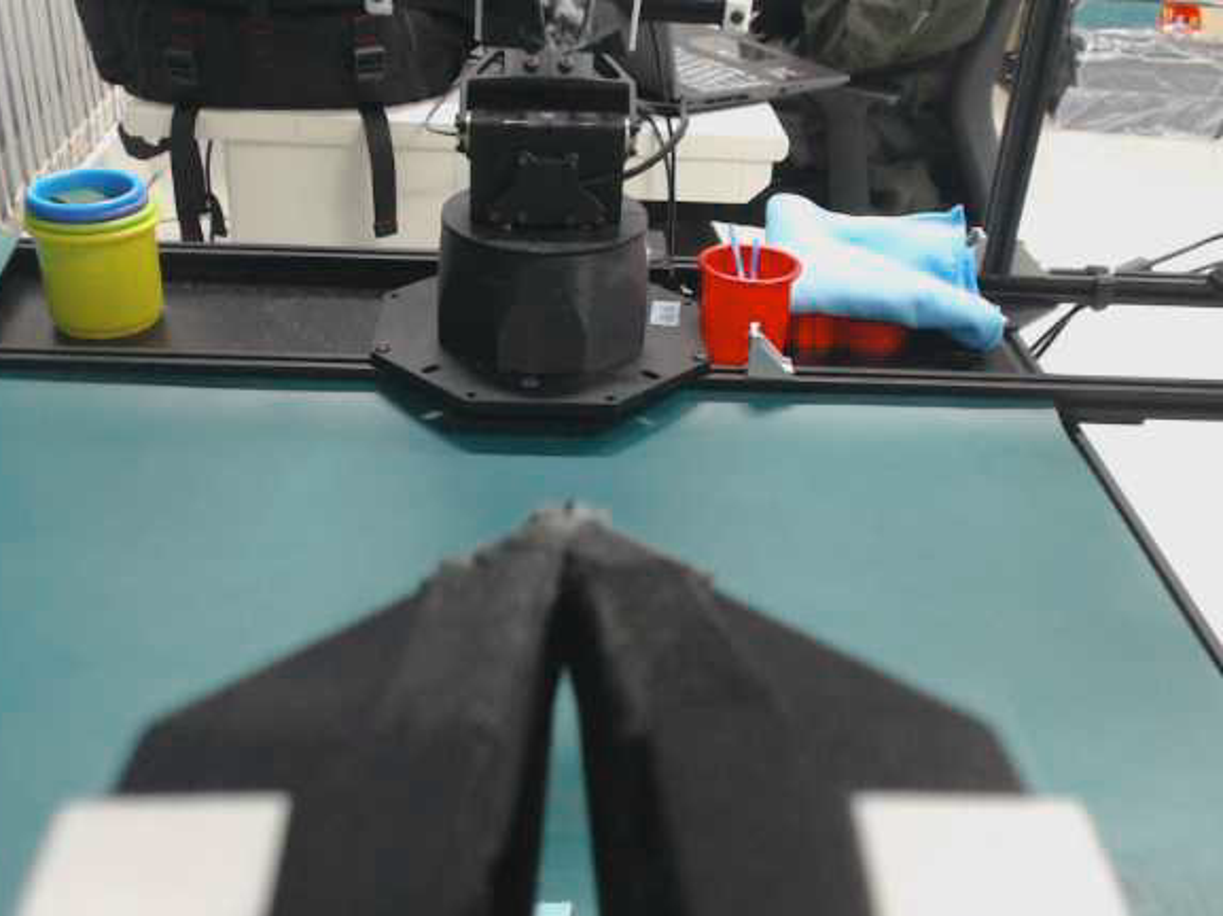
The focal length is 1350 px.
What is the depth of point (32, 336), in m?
0.872
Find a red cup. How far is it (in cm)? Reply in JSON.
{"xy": [751, 297], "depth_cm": 81.6}
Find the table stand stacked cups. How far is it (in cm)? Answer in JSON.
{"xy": [92, 253], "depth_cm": 83.5}
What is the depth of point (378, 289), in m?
0.959
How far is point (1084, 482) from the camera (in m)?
0.743
